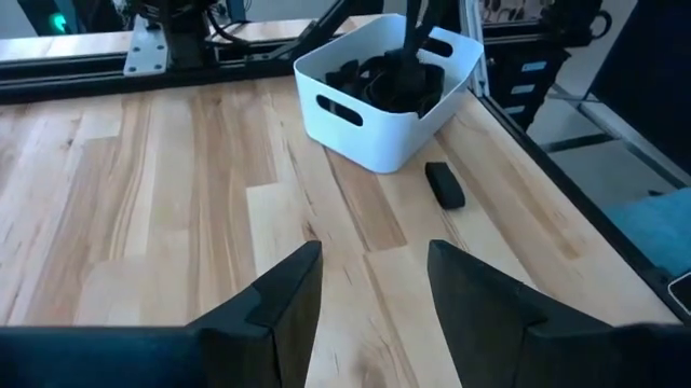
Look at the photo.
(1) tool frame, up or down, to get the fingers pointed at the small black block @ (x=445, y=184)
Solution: It's down in the gripper's frame.
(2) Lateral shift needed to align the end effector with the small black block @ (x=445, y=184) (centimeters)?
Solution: Just about 8.5 cm right.
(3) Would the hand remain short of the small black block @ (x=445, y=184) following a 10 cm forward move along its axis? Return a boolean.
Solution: True
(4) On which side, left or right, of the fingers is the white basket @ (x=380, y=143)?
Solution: It's right for the white basket @ (x=380, y=143).
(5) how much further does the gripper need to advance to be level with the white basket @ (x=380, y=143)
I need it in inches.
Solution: Approx. 9.2 in.
